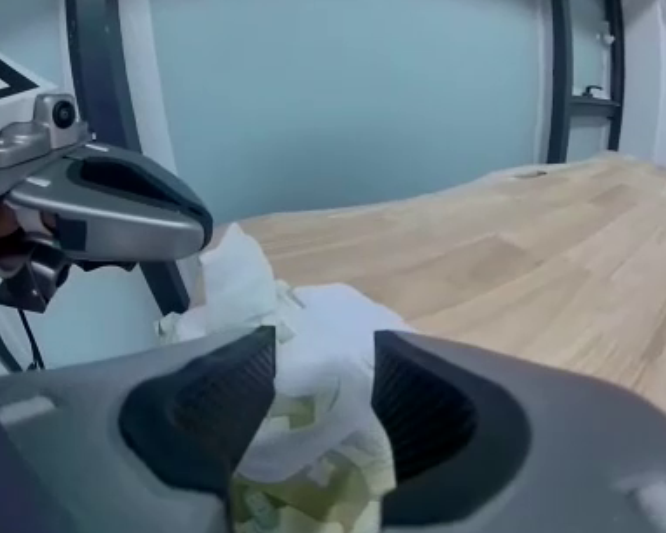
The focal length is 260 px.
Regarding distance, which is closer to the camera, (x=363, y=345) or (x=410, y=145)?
(x=363, y=345)

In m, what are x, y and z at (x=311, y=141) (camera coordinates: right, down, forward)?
(-0.063, -0.365, 0.716)

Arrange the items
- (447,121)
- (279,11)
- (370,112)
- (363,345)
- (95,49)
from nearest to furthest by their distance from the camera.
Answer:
(363,345) < (95,49) < (279,11) < (370,112) < (447,121)

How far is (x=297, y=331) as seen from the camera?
0.491 ft

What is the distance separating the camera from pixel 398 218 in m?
0.396

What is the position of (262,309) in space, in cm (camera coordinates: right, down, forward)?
(-3.8, 2.4, 14.3)

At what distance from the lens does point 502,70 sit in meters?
0.761

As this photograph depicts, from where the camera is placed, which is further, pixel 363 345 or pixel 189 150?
pixel 189 150

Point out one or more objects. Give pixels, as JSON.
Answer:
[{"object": "pack", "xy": [304, 523]}, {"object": "glass wall", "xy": [330, 25]}, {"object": "wet wipe", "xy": [311, 399]}, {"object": "long wooden table", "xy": [595, 270]}]

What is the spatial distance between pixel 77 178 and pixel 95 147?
5.0 centimetres

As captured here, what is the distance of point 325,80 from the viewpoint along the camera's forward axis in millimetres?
627

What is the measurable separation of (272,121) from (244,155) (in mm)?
130

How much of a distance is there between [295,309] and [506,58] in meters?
1.237

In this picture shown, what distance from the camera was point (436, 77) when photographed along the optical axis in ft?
2.328

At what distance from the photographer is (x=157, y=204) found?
4.78 inches

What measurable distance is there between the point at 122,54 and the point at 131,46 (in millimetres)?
44

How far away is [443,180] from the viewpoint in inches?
36.98

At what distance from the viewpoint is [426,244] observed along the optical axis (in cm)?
32.7
